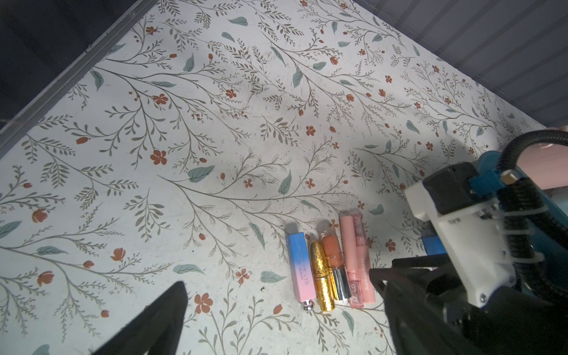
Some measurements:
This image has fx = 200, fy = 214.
### How far past the fingertips, in the pointing direction, is the gold lipstick? Use centimetres. Roughly is fine. Format: JSON
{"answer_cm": 10}

### Please report the left/right offset of the gold lipstick from the gripper. Use centimetres. Roughly is fine. Format: JSON Positive means right.
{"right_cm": 5}

